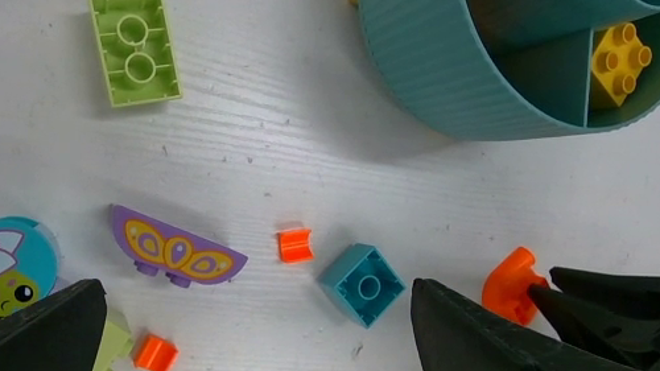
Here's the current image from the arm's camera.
### Hooking the lime green brick at pixel [131, 23] and towing it rightward across the picture would take it which way, away from the centre or toward the centre?
a) toward the centre
b) away from the centre
a)

### In the camera image, if the gripper moves a little to the right, is it moving toward or away from the yellow lego at pixel [621, 56]?
a) toward
b) away from
a)

### To bring the lime green brick at pixel [131, 23] toward the yellow lego at pixel [621, 56], should the gripper drag it rightward in the image?
a) yes
b) no
a)

